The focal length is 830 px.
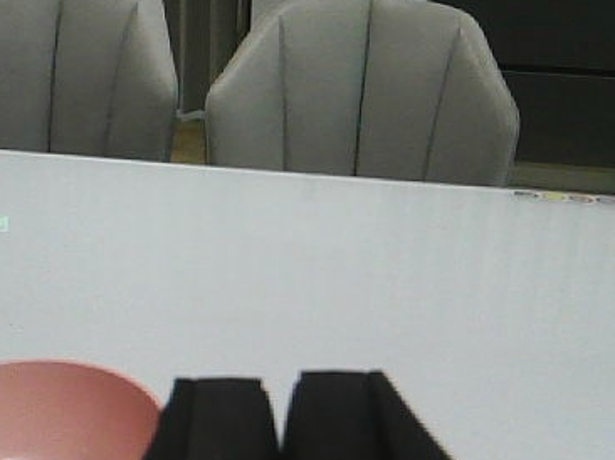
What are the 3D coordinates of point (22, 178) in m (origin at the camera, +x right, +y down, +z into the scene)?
(-0.296, -0.053, 0.846)

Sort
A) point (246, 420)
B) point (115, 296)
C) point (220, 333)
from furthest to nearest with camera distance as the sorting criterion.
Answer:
point (115, 296)
point (220, 333)
point (246, 420)

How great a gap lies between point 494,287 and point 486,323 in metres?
0.065

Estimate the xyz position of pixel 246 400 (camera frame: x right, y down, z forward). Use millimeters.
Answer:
(-8, 22, 107)

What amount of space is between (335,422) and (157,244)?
0.618 metres

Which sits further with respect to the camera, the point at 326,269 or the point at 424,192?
the point at 424,192

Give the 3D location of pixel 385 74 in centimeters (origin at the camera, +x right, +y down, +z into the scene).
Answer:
(12.6, -25.1, 133.8)

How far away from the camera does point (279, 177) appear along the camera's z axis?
0.910m

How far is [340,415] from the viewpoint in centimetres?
10.7

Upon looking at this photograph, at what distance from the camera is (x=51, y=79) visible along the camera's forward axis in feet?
4.639

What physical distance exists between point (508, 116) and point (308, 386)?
116.3 cm

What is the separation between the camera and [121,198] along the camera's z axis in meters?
0.811

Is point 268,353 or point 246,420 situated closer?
point 246,420

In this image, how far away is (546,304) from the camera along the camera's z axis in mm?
652

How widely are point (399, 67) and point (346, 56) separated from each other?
8.8cm

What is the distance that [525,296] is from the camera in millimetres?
663

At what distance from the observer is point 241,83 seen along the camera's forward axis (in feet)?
4.182

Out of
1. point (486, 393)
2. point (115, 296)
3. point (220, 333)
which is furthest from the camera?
point (115, 296)

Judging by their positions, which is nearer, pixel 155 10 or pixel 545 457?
pixel 545 457

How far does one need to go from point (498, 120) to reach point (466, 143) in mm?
62

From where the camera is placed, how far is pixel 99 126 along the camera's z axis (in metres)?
1.386

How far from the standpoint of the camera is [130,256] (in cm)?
68.2

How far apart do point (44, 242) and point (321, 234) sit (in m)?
0.245
